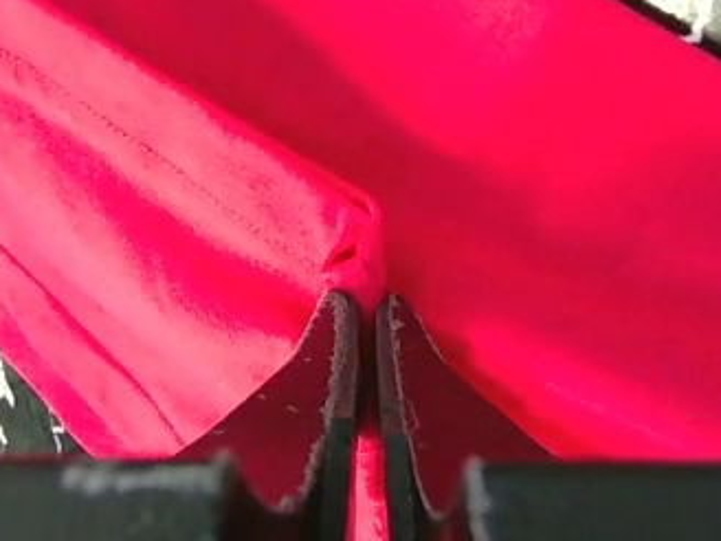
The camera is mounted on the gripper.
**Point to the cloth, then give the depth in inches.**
x=218, y=168, 6.8 in

